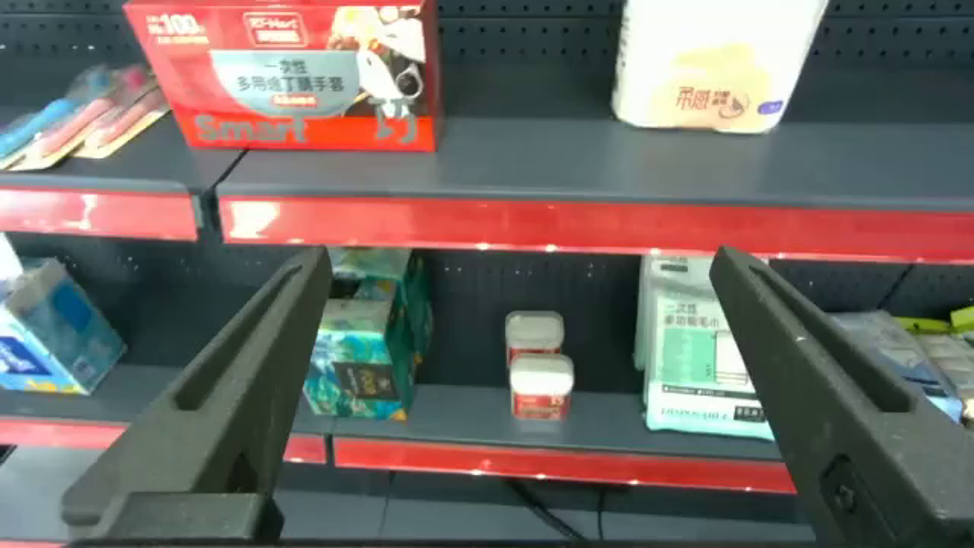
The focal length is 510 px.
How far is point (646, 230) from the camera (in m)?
0.401
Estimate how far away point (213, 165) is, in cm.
47.1
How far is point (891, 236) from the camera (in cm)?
38.2
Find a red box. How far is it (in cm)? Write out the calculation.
Position in the image: (292, 73)
Endpoints: (157, 75), (439, 75)
Size in the image = 439 − 157 = 282 px
Actual size ≈ 25.9 cm
Distance from the camera = focal length × actual size / size in the image = 510 × 25.9 / 282 = 46.8 cm
